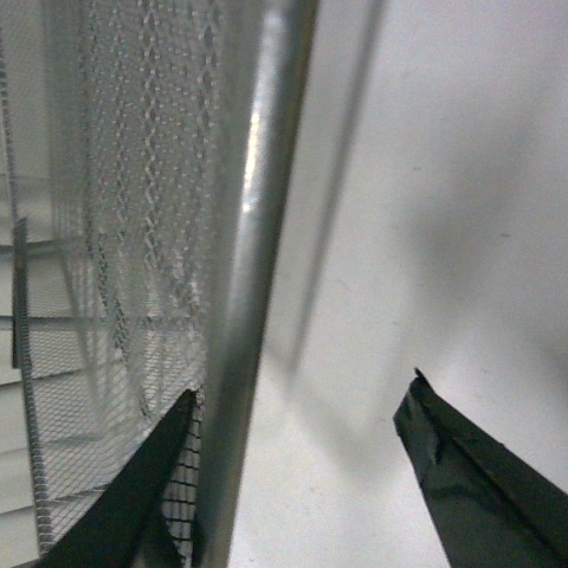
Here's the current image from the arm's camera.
how far is the hand from the frame rod at column 246, row 238 at the finger tips
Approximately 1.7 inches
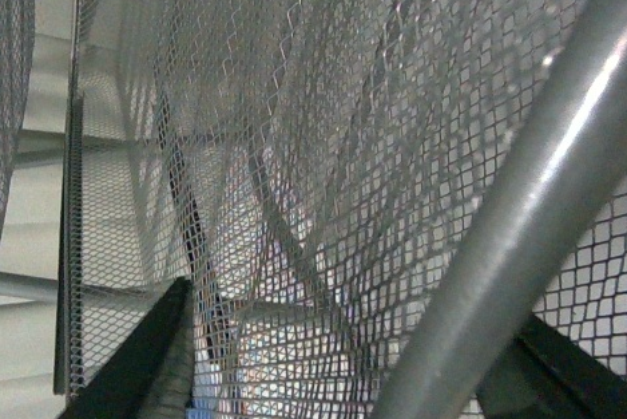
how far is the hand from the rod at the finger tips
Approximately 1.6 inches
